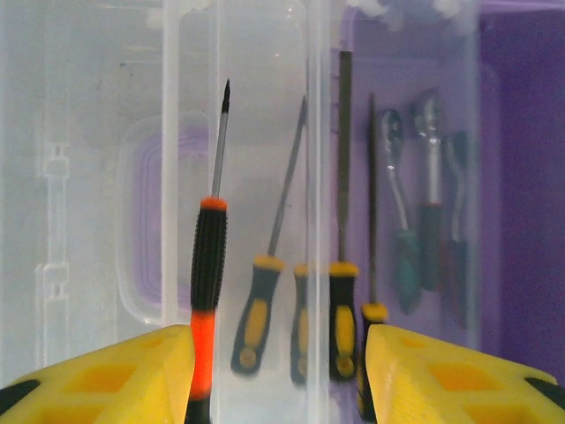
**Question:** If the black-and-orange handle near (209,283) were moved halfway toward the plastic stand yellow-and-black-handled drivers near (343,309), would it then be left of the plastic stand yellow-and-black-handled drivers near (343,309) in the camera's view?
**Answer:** yes

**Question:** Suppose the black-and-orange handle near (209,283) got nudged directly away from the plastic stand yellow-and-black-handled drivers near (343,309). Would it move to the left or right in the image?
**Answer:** left

